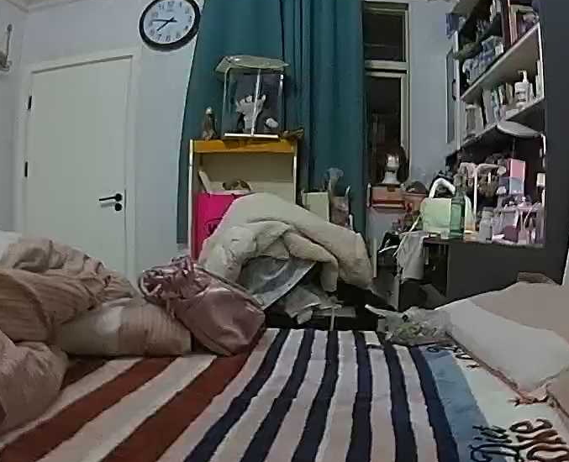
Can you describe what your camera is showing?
I see a cluttered bedroom viewed from over a bed with a striped cover, with a white door, teal curtains and crowded shelves behind it.
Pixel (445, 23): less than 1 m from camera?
no
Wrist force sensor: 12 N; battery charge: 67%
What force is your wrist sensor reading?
My wrist force sensor reads 12 N.
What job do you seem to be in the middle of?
Possibly tidying the bed; it's unclear.
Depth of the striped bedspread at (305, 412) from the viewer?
0.82 m
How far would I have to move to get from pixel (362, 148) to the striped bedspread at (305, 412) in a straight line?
2.46 m
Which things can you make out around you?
I can see a striped bed cover, rumpled bedding, a shiny pink bag, a wall clock, a door, curtains, a clear display case, a green bottle and full shelves.
